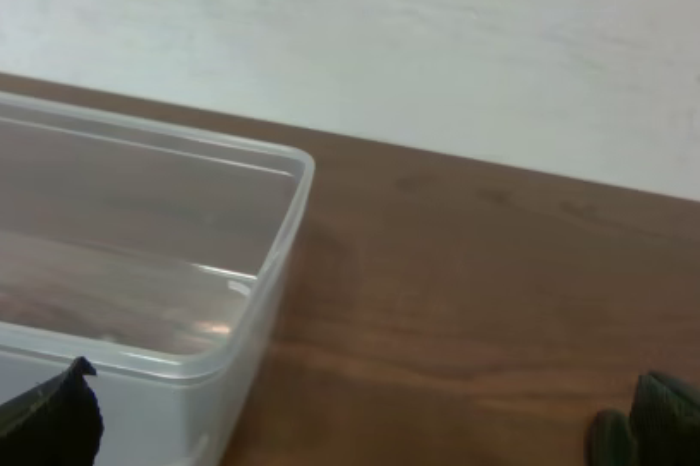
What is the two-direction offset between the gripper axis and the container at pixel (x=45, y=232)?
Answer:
left 22.0 cm, down 10.0 cm
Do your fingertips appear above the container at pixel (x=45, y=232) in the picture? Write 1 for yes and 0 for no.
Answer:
0
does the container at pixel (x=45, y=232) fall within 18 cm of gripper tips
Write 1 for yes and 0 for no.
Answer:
0
